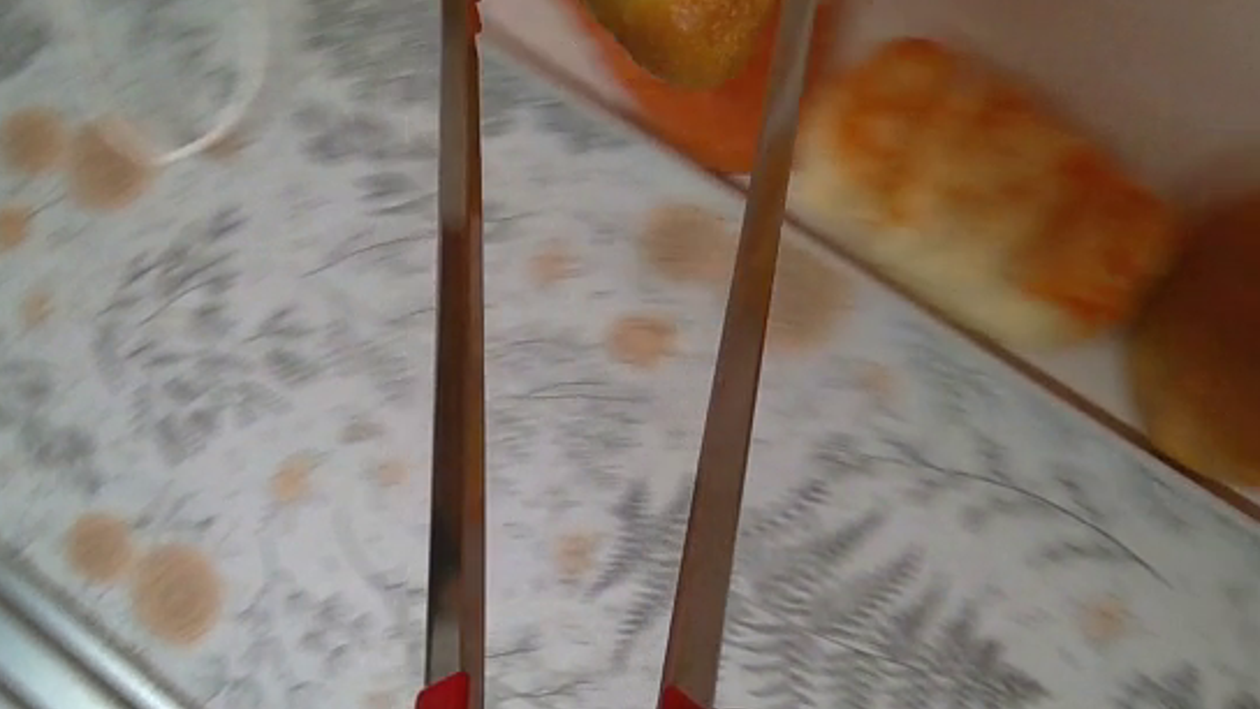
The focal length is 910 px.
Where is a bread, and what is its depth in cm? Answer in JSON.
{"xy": [939, 172], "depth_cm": 26.5}
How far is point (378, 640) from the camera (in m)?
0.34
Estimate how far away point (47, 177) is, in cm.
37.8
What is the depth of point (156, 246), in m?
0.37
